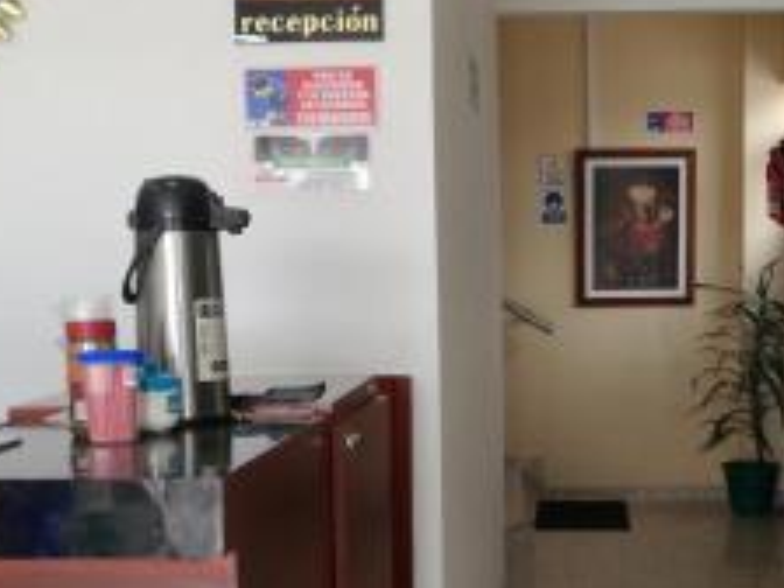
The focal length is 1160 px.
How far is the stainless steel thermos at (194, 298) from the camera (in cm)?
159.5
